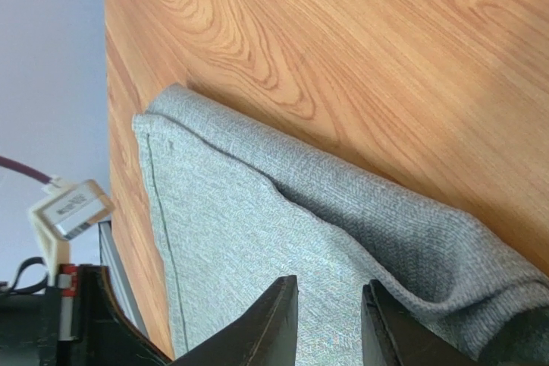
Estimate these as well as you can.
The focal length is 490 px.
1. Current distance from fingertips to the cloth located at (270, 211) (mm)? Digits only.
59
